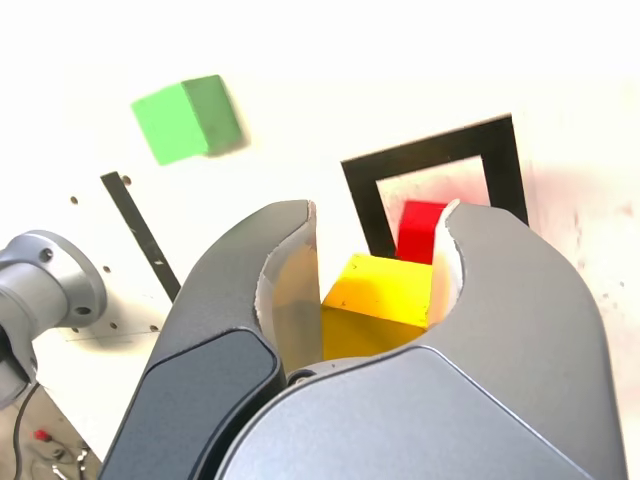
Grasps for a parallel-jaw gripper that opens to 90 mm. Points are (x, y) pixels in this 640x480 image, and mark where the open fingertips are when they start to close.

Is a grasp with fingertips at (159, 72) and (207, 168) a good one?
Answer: Yes

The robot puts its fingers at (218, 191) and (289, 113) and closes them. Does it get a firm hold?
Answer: No

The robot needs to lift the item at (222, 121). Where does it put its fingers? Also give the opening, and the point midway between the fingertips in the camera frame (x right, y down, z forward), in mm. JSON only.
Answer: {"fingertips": [[162, 50], [213, 182]], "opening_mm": 85, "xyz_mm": [-82, -77, 249]}

